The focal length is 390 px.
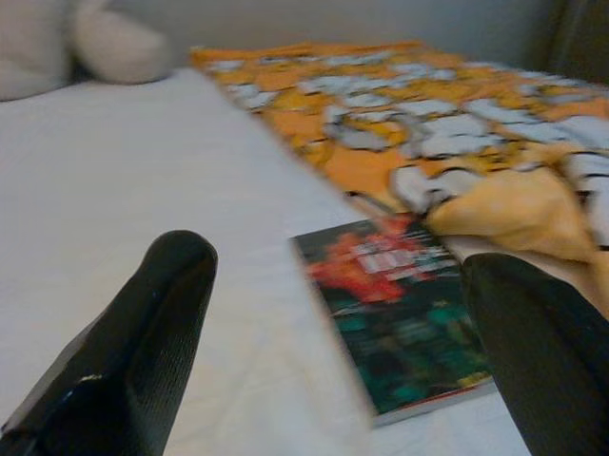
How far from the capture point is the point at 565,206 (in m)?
0.35

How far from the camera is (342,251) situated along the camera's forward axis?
1.223 ft

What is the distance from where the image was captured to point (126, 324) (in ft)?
0.21

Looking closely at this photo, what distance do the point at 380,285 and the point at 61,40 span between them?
94.4cm

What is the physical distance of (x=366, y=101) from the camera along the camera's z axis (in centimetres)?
77.7

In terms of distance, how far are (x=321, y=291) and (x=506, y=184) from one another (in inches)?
8.13

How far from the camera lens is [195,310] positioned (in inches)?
3.45

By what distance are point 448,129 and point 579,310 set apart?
633mm

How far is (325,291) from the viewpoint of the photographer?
329mm

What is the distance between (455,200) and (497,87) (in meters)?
0.64

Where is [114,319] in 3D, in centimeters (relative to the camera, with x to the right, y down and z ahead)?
(-3.2, 1.5, 6.5)

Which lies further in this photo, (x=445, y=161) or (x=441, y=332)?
(x=445, y=161)

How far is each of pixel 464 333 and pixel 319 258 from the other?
14.0 cm

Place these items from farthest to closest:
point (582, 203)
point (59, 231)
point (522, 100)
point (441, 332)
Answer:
1. point (522, 100)
2. point (59, 231)
3. point (582, 203)
4. point (441, 332)

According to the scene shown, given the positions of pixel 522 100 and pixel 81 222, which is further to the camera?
pixel 522 100

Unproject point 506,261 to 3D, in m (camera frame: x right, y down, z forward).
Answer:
(0.047, 0.007, 0.091)

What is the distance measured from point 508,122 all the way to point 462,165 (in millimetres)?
266

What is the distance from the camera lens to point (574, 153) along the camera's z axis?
1.313 feet

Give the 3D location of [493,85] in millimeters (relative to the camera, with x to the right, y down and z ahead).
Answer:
(423, -330, 883)

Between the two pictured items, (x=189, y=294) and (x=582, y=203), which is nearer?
(x=189, y=294)

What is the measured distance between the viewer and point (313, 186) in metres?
0.50

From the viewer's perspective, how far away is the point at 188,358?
86 mm

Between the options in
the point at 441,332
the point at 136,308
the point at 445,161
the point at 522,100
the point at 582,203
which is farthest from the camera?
the point at 522,100
